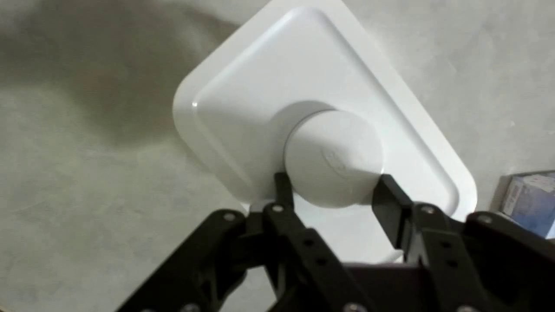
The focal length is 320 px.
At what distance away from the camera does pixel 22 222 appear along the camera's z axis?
343mm

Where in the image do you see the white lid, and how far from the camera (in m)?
[311, 65], 0.164 m

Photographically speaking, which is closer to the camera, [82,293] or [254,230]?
[254,230]

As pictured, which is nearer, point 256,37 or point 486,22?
point 256,37

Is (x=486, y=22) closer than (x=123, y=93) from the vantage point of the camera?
No

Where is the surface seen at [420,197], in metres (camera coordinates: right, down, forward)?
(0.082, 0.024, 0.186)

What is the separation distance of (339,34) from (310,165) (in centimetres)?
6.8

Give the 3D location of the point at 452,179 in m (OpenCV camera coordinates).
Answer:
(0.099, 0.013, 0.182)

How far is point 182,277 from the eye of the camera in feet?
0.286

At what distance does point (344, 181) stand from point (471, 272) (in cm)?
8.4

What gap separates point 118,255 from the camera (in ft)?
1.280

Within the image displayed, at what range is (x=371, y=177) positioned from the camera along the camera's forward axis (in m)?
0.164

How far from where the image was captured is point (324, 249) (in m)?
0.094

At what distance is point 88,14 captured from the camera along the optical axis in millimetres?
284

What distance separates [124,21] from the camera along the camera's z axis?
0.294 metres

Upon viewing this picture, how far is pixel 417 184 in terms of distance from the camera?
18.4cm

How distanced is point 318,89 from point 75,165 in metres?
0.291

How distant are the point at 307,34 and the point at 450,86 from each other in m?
0.336

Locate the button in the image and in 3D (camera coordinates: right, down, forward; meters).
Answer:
(334, 158), at (0.028, 0.001, 0.163)
